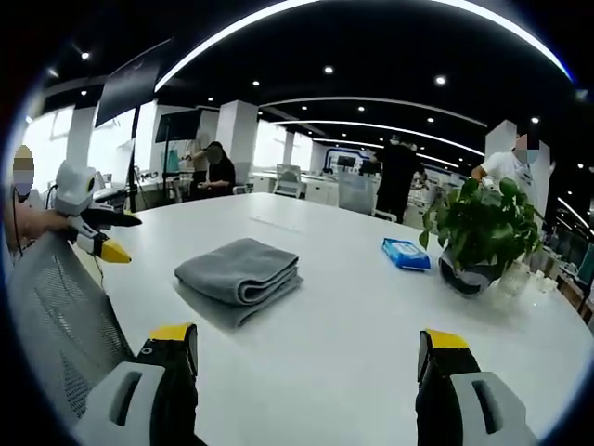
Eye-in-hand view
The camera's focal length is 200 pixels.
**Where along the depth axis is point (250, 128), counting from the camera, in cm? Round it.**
354

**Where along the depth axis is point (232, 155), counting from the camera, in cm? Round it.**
339

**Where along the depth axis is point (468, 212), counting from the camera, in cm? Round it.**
35

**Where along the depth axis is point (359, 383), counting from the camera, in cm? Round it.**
17

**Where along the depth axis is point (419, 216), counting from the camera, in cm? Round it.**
228

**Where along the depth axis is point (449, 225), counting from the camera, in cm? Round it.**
42

